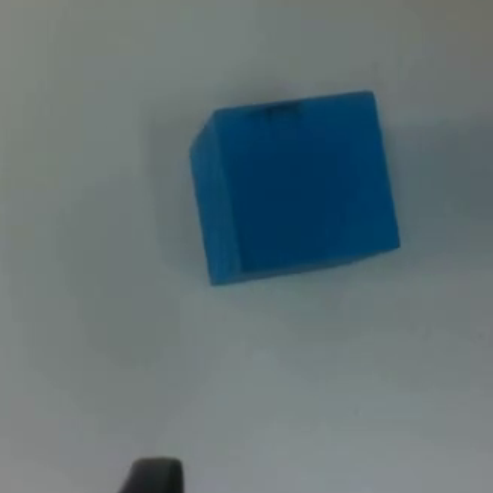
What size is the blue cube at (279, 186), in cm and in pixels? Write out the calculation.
Real size: about 6.4 cm
Endpoints: (196, 201), (386, 169)
Size in the image = sqrt((386 - 196)^2 + (201 - 169)^2) = 193 px
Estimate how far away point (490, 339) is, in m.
0.329
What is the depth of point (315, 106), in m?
0.278
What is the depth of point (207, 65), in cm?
32.3
